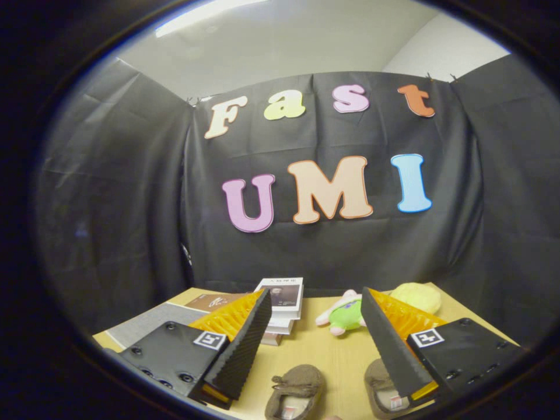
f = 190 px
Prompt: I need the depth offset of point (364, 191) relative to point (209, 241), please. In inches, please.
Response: -9.8 inches, approximately.

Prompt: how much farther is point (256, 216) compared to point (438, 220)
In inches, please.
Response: 12.3 inches more distance.

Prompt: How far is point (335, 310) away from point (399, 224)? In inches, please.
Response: Roughly 21.8 inches.

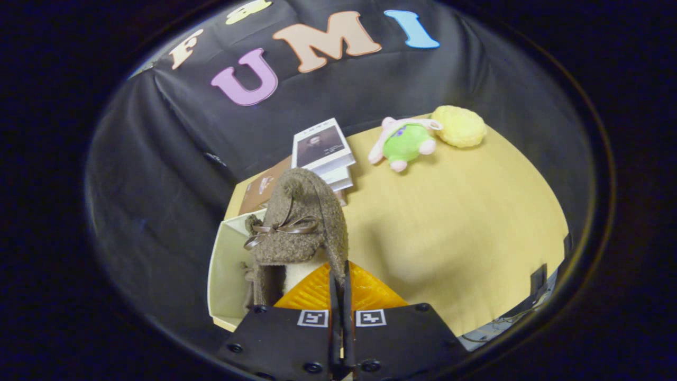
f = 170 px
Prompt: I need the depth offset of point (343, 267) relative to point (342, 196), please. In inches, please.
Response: -12.4 inches, approximately.

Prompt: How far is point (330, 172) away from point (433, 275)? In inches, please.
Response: Roughly 14.0 inches.

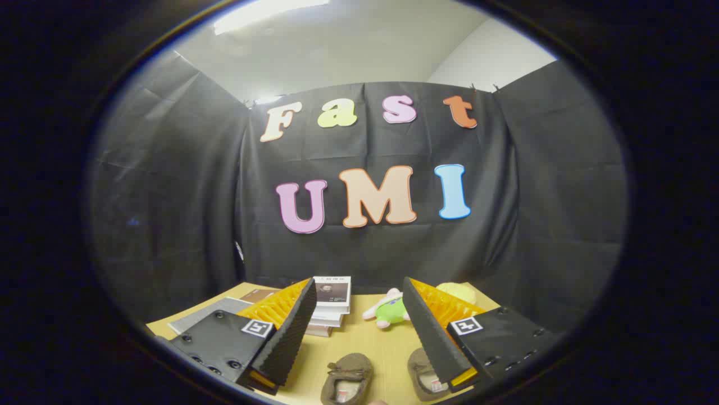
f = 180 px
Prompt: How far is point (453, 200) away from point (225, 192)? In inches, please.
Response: Roughly 51.1 inches.

